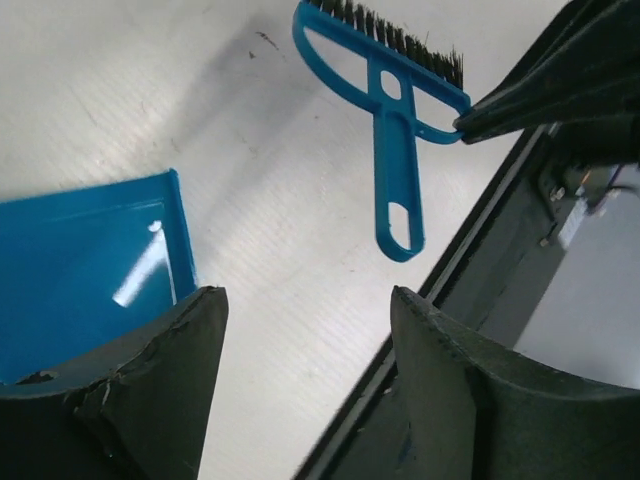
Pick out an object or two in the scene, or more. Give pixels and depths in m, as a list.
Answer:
- blue dustpan [51,269]: 0.229 m
- blue hand brush [391,120]: 0.197 m

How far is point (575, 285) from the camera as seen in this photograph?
542mm

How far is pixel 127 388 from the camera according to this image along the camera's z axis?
2.79 inches

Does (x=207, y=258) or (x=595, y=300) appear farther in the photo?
(x=595, y=300)

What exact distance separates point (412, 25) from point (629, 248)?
486 mm

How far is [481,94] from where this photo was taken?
16.24 inches

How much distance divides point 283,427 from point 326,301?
97mm

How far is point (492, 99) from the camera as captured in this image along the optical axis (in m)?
0.205

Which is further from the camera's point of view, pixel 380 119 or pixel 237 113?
pixel 237 113

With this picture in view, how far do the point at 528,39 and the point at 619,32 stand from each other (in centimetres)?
34.2

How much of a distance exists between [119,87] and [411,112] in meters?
0.161

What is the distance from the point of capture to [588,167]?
0.496 m

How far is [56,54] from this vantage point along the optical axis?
0.734ft

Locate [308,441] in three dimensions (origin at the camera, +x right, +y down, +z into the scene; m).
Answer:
(-0.009, 0.153, 0.329)

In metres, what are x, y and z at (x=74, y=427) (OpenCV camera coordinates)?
(-0.032, 0.024, 0.055)

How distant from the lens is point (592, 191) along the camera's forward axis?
0.533 meters

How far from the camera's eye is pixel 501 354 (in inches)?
3.66

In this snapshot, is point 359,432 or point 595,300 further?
point 595,300
